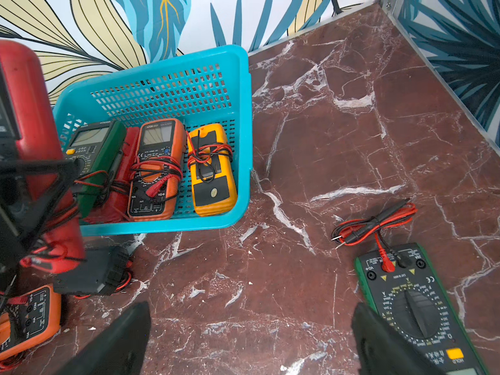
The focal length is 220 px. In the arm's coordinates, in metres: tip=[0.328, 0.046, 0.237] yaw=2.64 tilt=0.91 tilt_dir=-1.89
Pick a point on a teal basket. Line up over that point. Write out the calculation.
Teal basket: pixel (193, 87)
Going straight down, the gripper lands at: (286, 300)
Offset right in the image ≈ -0.136 m
Offset up in the image ≈ 0.318 m
Image right, in the arm's axes = (cos(yaw), sin(yaw)) = (cos(2.64), sin(2.64)) = (-0.877, 0.481)
Image up, in the arm's axes = (-sin(yaw), cos(yaw)) = (-0.481, -0.877)
Move = offset right × image right + offset up × image up = -0.136 × (-0.877, 0.481) + 0.318 × (-0.481, -0.877) = (-0.034, -0.344) m
Goal = tip + move = (0.328, 0.046) + (-0.034, -0.344) = (0.294, -0.298) m
Length of the move = √((-0.034)² + (-0.344)²) = 0.346 m
Lined up before the move (within 0.02 m)? 0.346 ≥ 0.02, so no
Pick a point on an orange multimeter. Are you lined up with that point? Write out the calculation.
Orange multimeter: pixel (157, 175)
Going straight down, the gripper lands at: (286, 300)
Offset right in the image ≈ -0.192 m
Offset up in the image ≈ 0.169 m
Image right, in the arm's axes = (cos(yaw), sin(yaw)) = (cos(2.64), sin(2.64)) = (-0.877, 0.481)
Image up, in the arm's axes = (-sin(yaw), cos(yaw)) = (-0.481, -0.877)
Move = offset right × image right + offset up × image up = -0.192 × (-0.877, 0.481) + 0.169 × (-0.481, -0.877) = (0.087, -0.241) m
Goal = tip + move = (0.328, 0.046) + (0.087, -0.241) = (0.415, -0.195) m
Length of the move = √(0.087² + (-0.241)²) = 0.256 m
Lined up (within 0.02 m)? 0.256 ≥ 0.02, so no
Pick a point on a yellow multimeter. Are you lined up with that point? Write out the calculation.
Yellow multimeter: pixel (210, 153)
Going straight down, the gripper lands at: (286, 300)
Offset right in the image ≈ -0.101 m
Offset up in the image ≈ 0.197 m
Image right, in the arm's axes = (cos(yaw), sin(yaw)) = (cos(2.64), sin(2.64)) = (-0.877, 0.481)
Image up, in the arm's axes = (-sin(yaw), cos(yaw)) = (-0.481, -0.877)
Move = offset right × image right + offset up × image up = -0.101 × (-0.877, 0.481) + 0.197 × (-0.481, -0.877) = (-0.006, -0.221) m
Goal = tip + move = (0.328, 0.046) + (-0.006, -0.221) = (0.322, -0.175) m
Length of the move = √((-0.006)² + (-0.221)²) = 0.221 m
Lined up (within 0.02 m)? 0.221 ≥ 0.02, so no
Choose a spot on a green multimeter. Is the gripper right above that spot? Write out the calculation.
Green multimeter: pixel (405, 295)
Going straight down, the gripper lands at: (286, 300)
Offset right in the image ≈ 0.136 m
Offset up in the image ≈ 0.007 m
Image right, in the arm's axes = (cos(yaw), sin(yaw)) = (cos(2.64), sin(2.64)) = (-0.877, 0.481)
Image up, in the arm's axes = (-sin(yaw), cos(yaw)) = (-0.481, -0.877)
Move = offset right × image right + offset up × image up = 0.136 × (-0.877, 0.481) + 0.007 × (-0.481, -0.877) = (-0.123, 0.059) m
Goal = tip + move = (0.328, 0.046) + (-0.123, 0.059) = (0.205, 0.105) m
Length of the move = √((-0.123)² + 0.059²) = 0.136 m
Lined up (within 0.02 m)? 0.136 ≥ 0.02, so no
